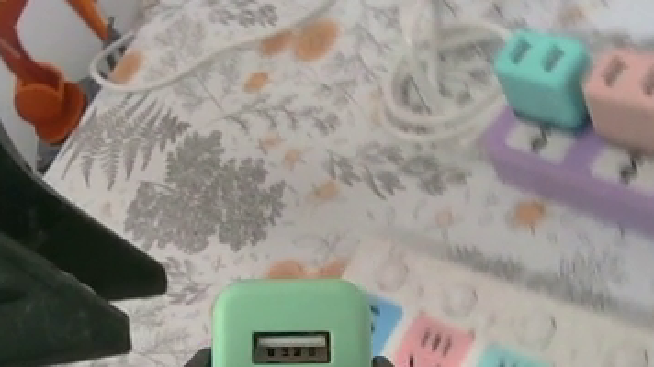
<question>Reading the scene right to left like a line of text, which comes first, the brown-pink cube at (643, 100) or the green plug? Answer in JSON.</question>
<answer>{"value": "the brown-pink cube"}</answer>
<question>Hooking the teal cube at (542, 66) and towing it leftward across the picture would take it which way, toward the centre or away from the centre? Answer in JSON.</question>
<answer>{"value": "toward the centre"}</answer>
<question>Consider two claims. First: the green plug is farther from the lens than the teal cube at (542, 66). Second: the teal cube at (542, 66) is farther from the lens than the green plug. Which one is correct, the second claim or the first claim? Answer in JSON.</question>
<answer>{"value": "the second claim"}</answer>
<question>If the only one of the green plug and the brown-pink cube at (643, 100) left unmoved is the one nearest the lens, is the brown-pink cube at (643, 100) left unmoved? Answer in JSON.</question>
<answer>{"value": "no"}</answer>
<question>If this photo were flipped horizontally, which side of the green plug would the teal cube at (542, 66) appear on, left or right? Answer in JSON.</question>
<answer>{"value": "left"}</answer>
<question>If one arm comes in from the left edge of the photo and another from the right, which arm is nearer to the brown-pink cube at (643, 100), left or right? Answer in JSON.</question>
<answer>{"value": "right"}</answer>
